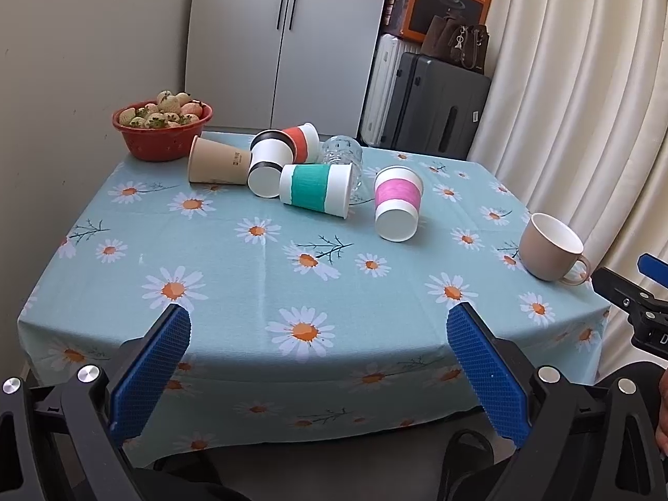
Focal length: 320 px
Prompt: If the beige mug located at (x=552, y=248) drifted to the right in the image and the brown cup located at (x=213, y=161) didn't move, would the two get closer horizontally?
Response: No

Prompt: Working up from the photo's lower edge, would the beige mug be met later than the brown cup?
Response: No

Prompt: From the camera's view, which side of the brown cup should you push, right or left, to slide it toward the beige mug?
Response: Left

